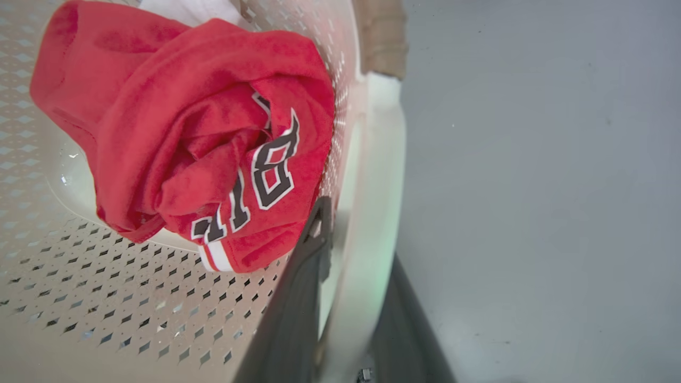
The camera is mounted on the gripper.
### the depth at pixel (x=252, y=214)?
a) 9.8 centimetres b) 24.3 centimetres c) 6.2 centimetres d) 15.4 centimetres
d

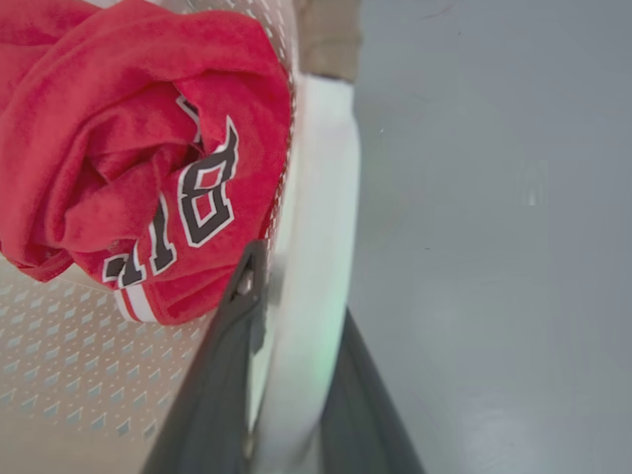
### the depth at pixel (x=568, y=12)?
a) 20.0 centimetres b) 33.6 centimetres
a

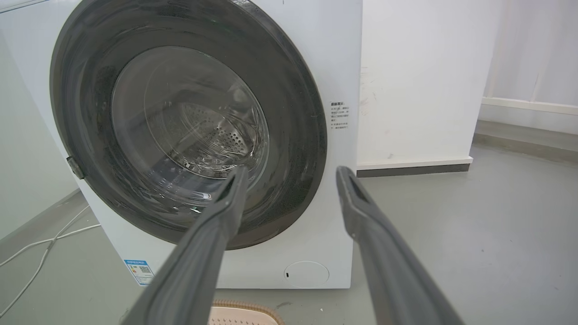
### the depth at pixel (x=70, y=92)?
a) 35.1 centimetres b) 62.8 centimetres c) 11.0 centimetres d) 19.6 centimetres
a

